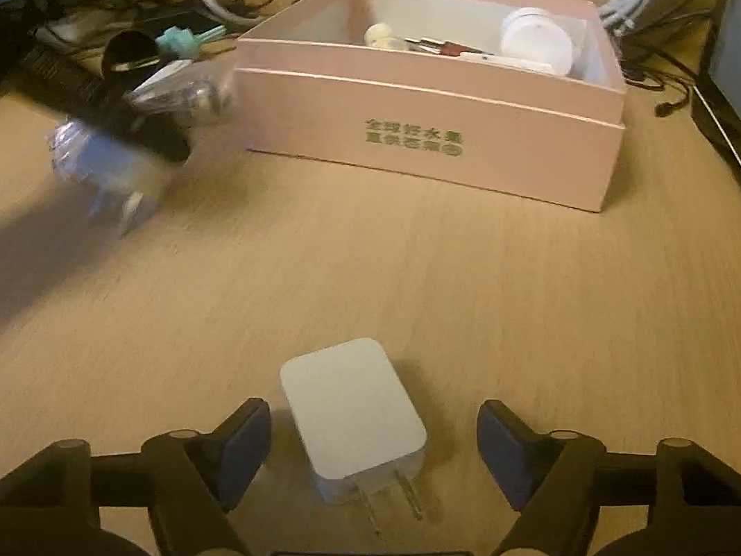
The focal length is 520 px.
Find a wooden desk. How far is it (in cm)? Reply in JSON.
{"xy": [436, 277], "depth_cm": 21.3}
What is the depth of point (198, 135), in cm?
30.3
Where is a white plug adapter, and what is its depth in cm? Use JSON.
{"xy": [354, 417], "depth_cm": 14.5}
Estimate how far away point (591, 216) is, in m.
0.242
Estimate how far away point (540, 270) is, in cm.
21.5
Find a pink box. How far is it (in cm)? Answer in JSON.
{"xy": [429, 124], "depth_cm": 23.7}
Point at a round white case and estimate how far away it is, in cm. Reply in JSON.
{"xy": [536, 37], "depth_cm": 31.8}
